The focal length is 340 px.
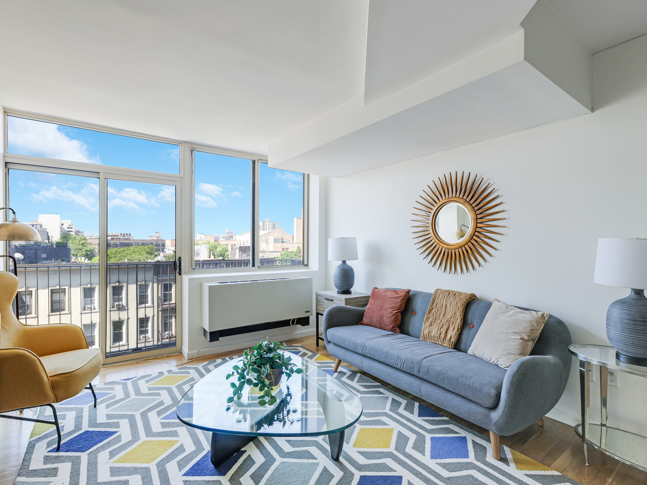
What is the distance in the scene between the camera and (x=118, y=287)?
3.73 m

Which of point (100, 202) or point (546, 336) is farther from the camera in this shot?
point (100, 202)

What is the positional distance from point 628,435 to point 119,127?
4885 millimetres

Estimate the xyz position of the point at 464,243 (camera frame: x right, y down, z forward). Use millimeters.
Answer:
(1291, 12, 3085)

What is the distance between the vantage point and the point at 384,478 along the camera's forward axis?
184cm

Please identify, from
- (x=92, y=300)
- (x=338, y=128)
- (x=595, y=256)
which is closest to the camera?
(x=595, y=256)

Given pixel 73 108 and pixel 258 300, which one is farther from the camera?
pixel 258 300

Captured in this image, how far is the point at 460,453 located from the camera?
6.72 feet

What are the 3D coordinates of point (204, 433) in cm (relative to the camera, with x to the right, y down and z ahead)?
(-79, 127, 229)

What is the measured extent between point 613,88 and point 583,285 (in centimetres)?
133

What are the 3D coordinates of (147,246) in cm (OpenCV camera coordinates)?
(-196, 5, 386)

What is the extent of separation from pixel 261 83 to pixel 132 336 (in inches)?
119

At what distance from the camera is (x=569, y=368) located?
89.1 inches

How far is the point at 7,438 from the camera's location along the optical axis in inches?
88.7

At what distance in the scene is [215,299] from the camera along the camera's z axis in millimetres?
3774

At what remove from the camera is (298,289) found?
4354mm

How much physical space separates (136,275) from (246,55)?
2.74 metres

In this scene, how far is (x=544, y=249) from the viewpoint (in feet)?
8.37

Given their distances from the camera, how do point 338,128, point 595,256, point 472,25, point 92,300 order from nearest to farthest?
1. point 472,25
2. point 595,256
3. point 338,128
4. point 92,300

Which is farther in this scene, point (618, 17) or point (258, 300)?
point (258, 300)

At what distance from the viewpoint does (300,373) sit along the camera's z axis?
2.22 meters

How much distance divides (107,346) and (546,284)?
13.8 feet

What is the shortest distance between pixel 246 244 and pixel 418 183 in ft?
7.69
